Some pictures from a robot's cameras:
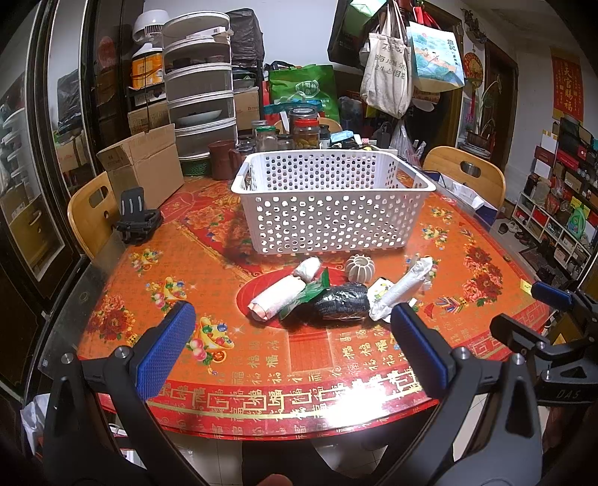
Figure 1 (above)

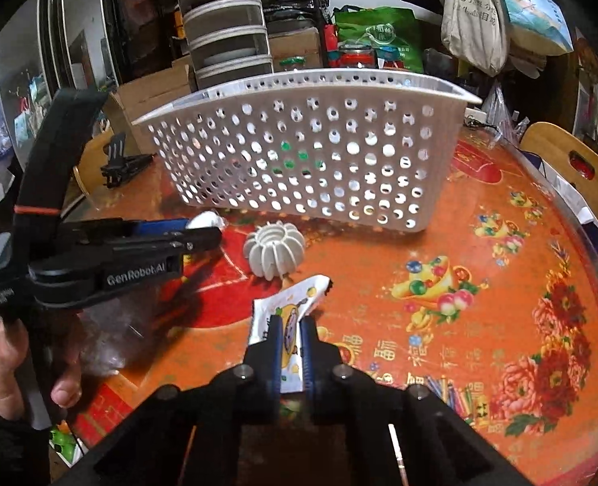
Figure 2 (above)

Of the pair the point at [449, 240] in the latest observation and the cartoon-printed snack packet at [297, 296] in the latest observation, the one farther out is the point at [449, 240] in the latest observation.
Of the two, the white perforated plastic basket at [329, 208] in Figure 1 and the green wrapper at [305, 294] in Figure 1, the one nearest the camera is the green wrapper.
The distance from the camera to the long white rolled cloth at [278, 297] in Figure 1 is 11 inches.
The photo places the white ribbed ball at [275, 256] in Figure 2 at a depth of 6 inches.
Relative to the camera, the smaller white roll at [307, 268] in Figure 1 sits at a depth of 12 inches.
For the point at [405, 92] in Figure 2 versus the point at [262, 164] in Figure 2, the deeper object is the point at [262, 164] in Figure 2.
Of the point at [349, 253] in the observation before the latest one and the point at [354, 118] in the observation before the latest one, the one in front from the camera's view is the point at [349, 253] in the observation before the latest one.
